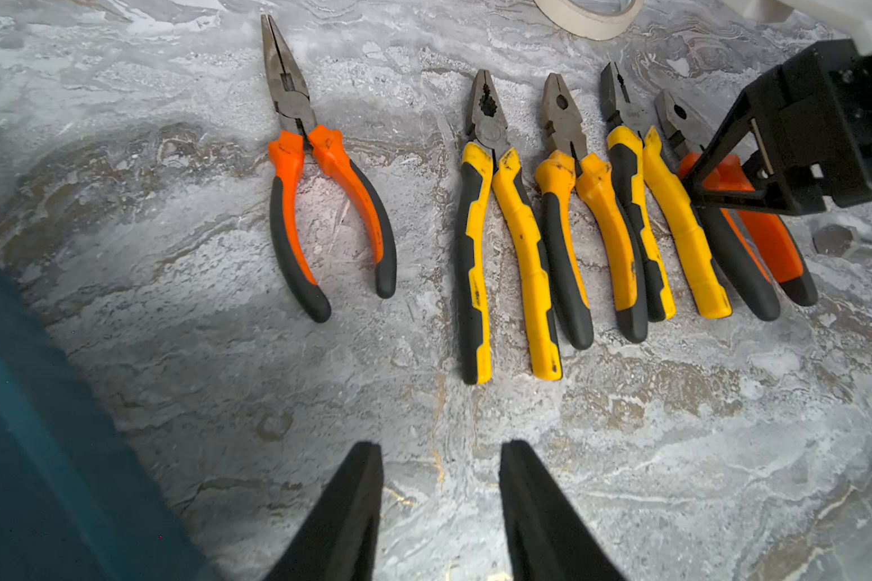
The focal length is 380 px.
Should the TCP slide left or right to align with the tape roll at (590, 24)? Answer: right
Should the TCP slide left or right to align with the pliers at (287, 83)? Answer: left
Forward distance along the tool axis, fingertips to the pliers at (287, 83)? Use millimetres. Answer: 157mm
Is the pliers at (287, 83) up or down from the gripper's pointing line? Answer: up
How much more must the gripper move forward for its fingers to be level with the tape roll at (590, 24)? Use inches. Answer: 10.4in
